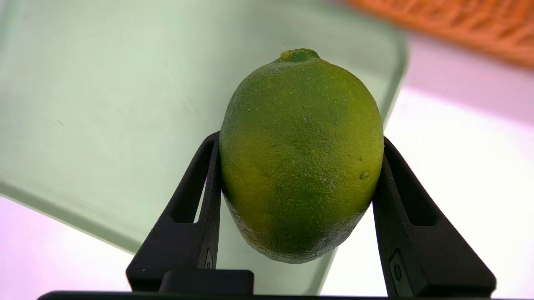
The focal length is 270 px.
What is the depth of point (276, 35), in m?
0.24
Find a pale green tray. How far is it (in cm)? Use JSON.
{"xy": [125, 69], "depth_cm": 25.9}
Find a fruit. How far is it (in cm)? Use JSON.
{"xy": [301, 136], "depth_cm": 8.6}
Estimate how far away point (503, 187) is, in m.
0.22
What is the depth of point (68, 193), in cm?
26.9
